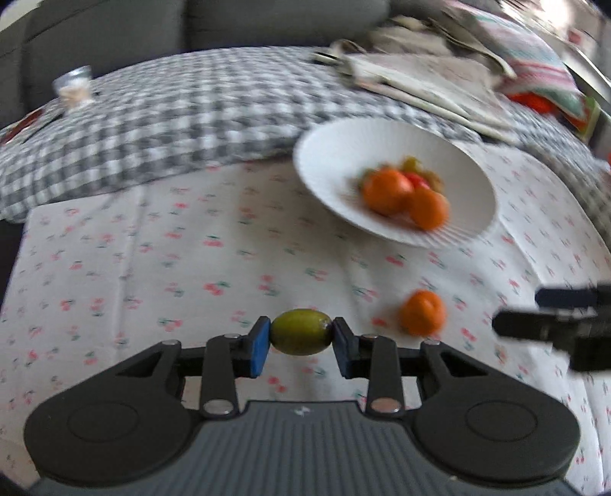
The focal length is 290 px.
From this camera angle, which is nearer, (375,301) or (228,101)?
(375,301)

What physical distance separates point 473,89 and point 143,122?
22.60 inches

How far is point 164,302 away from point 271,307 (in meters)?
0.088

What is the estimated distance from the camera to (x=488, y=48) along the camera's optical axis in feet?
1.368

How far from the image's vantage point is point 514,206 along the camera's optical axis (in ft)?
0.968

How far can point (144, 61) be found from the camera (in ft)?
1.789

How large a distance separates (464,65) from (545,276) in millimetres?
458

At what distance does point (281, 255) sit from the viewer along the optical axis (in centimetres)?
23.8

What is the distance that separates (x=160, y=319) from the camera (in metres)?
0.199

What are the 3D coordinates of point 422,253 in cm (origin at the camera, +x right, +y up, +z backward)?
(11.2, 0.3, -24.7)

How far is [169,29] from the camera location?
525 millimetres

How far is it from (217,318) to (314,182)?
0.138 m

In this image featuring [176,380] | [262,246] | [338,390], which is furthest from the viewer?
[262,246]

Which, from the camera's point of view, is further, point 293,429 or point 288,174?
point 288,174

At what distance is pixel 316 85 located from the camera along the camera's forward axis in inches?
13.95

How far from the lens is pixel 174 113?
0.292 m

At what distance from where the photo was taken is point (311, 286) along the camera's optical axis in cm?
21.9

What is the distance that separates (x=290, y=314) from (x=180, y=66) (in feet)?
1.964

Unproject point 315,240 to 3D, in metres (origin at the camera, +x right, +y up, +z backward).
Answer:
(0.012, 0.014, -0.248)

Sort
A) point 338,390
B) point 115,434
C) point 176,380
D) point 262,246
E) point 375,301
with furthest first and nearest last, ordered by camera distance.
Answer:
1. point 262,246
2. point 375,301
3. point 338,390
4. point 176,380
5. point 115,434

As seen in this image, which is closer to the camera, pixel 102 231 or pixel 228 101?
pixel 102 231

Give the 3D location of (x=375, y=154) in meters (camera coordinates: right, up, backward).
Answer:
(0.088, 0.121, -0.314)

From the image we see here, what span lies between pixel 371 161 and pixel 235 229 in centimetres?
17.5
